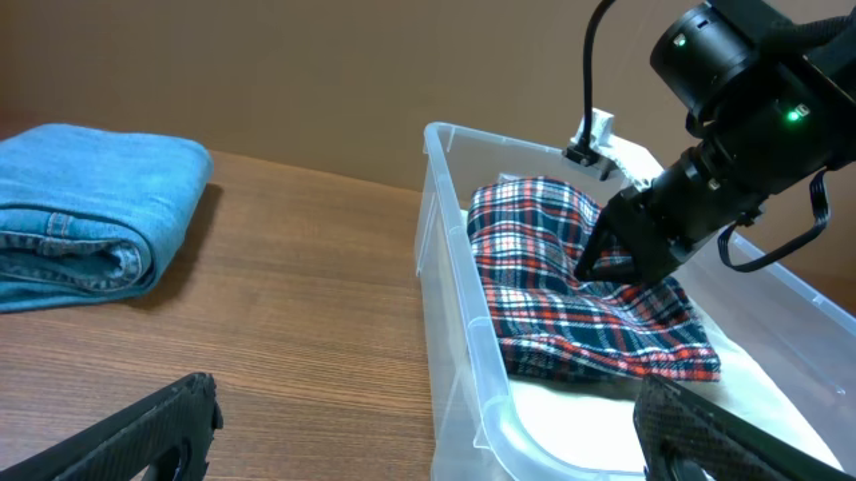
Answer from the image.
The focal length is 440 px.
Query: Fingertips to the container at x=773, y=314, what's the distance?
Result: Distance is 35 centimetres.
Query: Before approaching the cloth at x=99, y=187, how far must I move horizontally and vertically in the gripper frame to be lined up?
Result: To center the cloth at x=99, y=187 on the tool axis, the gripper moves 28 centimetres left and 4 centimetres down.
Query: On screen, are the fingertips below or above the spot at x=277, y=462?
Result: The fingertips appear above the spot at x=277, y=462 in the frame.
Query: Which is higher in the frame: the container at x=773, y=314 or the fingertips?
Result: The container at x=773, y=314 is higher in the frame.
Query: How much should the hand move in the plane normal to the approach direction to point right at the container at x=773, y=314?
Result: Move the gripper 26 centimetres right and 12 centimetres down.
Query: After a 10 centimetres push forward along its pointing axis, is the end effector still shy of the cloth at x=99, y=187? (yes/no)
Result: Yes
